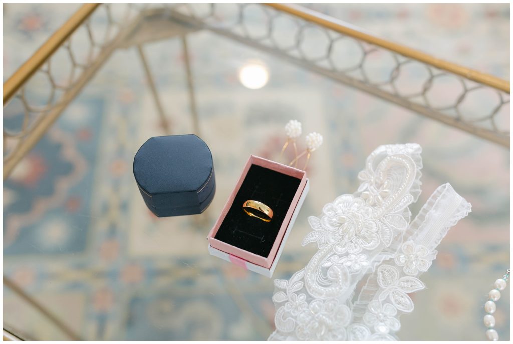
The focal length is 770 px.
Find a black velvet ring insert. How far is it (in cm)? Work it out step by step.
Pixel: (253, 226)
Edges: (237, 246), (279, 173)
Size in the image = √((279 - 237)² + (246 - 173)²) = 84 px
True size ≈ 5.8 cm
Distance = focal length · true size / size in the image = 770 · 5.8 / 84 = 53.2 cm
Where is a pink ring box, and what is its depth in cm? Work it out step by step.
Pixel: (283, 231)
Edges: (233, 263), (290, 166)
Size in the image = √((290 - 233)² + (263 - 166)²) = 113 px
True size ≈ 7.6 cm
Distance = focal length · true size / size in the image = 770 · 7.6 / 113 = 51.8 cm
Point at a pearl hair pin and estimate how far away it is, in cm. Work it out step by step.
Pixel: (309, 140)
Edges: (289, 120), (309, 159)
Size in the image = √((309 - 289)² + (159 - 120)²) = 44 px
True size ≈ 3.3 cm
Distance = focal length · true size / size in the image = 770 · 3.3 / 44 = 57.8 cm
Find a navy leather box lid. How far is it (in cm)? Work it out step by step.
Pixel: (175, 175)
Edges: (151, 137), (199, 213)
Size in the image = √((199 - 151)² + (213 - 137)²) = 90 px
True size ≈ 6.0 cm
Distance = focal length · true size / size in the image = 770 · 6.0 / 90 = 51.3 cm
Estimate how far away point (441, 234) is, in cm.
53.5
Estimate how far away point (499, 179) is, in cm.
57.3
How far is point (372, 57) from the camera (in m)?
0.625
